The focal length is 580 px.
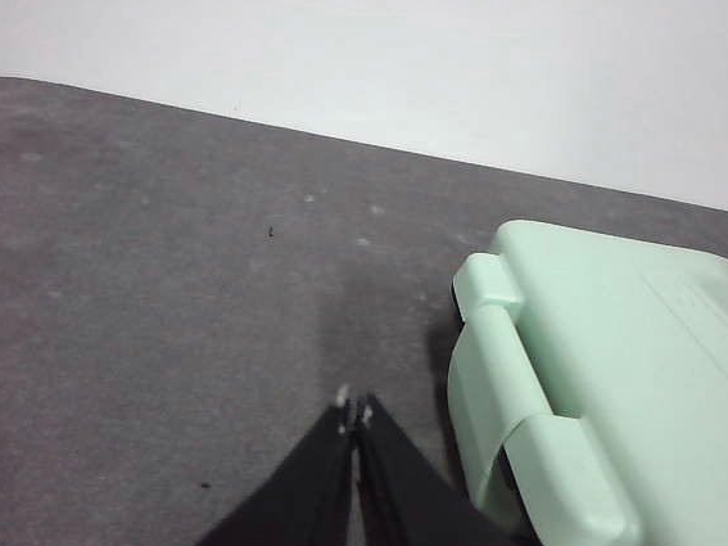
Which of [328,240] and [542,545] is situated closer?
[542,545]

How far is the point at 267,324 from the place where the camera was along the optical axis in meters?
0.358

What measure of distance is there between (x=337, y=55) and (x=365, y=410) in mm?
610

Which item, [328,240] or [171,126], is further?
[171,126]

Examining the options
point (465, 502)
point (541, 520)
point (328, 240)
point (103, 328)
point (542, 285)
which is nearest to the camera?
point (465, 502)

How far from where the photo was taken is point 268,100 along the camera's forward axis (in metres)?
0.678

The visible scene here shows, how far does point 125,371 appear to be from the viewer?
0.299 metres

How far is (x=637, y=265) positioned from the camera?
1.077 ft

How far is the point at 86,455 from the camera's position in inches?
9.95

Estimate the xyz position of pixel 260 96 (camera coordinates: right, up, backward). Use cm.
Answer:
(-12.0, 20.4, -67.5)

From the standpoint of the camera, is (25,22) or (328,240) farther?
(25,22)

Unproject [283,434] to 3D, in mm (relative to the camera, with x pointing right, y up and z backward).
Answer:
(-40, -80, -286)

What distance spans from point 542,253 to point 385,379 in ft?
0.369

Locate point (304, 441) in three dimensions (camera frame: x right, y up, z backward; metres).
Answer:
(-0.010, -0.028, -0.098)

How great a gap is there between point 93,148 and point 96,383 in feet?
1.020

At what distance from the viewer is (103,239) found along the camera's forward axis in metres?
0.401

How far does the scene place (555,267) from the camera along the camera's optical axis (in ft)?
1.004

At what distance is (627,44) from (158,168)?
1.733 feet

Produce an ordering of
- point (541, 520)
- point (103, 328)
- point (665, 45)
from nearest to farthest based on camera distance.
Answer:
point (541, 520), point (103, 328), point (665, 45)

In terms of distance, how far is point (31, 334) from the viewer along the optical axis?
0.307 metres

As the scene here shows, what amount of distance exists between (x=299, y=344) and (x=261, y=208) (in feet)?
0.594

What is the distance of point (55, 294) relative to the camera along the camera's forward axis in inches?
13.37

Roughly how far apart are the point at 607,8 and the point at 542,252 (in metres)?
0.461
